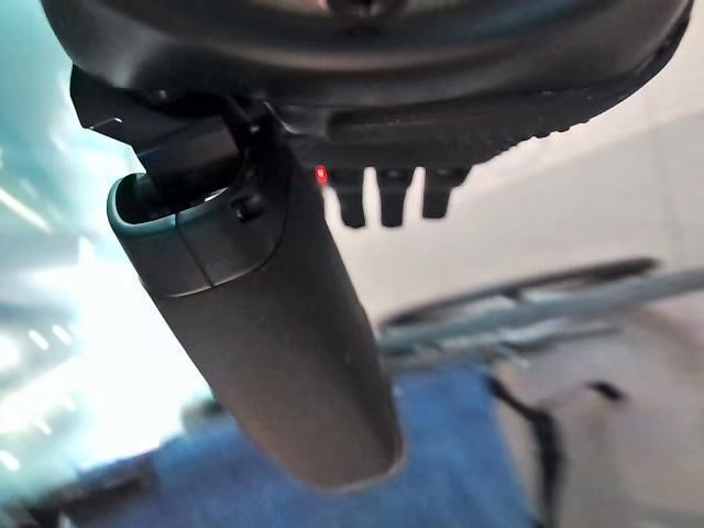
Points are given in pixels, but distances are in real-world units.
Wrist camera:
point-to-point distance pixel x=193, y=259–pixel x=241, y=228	1.1cm
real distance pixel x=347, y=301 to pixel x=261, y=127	4.1cm
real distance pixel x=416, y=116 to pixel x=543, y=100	2.1cm
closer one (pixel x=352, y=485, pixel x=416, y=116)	pixel x=416, y=116
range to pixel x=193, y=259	6.4cm
